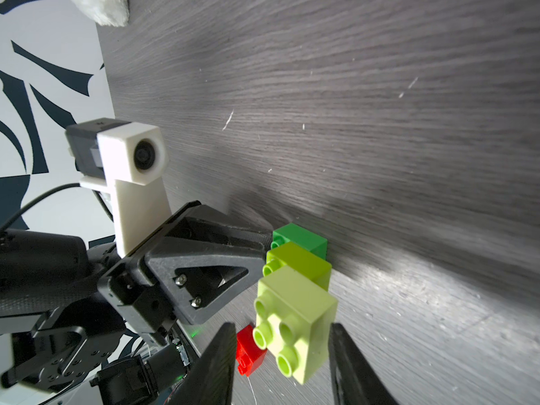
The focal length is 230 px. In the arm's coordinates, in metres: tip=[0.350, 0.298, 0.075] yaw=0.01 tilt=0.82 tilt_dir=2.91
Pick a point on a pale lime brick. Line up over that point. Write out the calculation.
Pale lime brick: at (297, 301)
Where the gripper would land: (293, 331)
Gap right in the image ≈ -0.003 m
Gap up in the image ≈ 0.009 m
Image right, in the arm's axes = (cos(yaw), sin(yaw)) = (cos(0.01), sin(0.01)) = (1.000, 0.010)
Image up, in the arm's axes = (-sin(yaw), cos(yaw)) = (-0.010, 1.000)
Move = gap right × image right + gap up × image up = -0.003 × (1.000, 0.010) + 0.009 × (-0.010, 1.000) = (-0.003, 0.009) m
New position = tip + move = (0.350, 0.298) + (-0.003, 0.009) = (0.347, 0.307) m
Length of the move = √((-0.003)² + 0.009²) = 0.009 m
Lined up already (within 0.02 m)? 0.009 < 0.02, so yes
